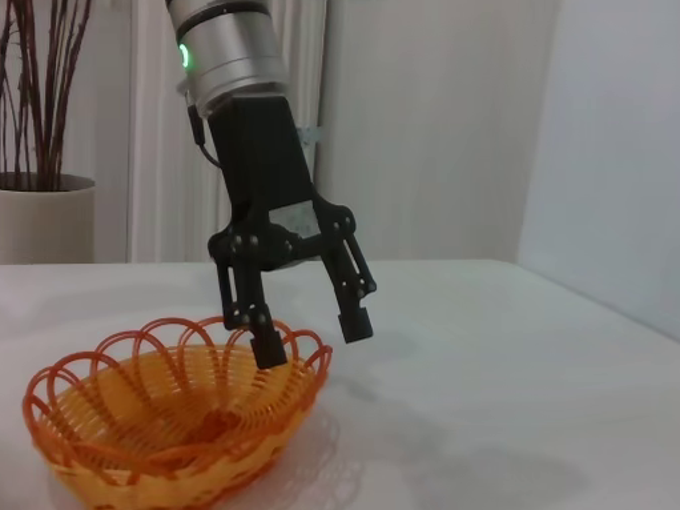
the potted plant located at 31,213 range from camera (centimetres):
184
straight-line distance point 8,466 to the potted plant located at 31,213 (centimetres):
156
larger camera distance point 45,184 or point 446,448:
point 45,184
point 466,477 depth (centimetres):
43
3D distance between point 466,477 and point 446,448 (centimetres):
3
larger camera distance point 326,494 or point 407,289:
point 407,289
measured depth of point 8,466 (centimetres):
39
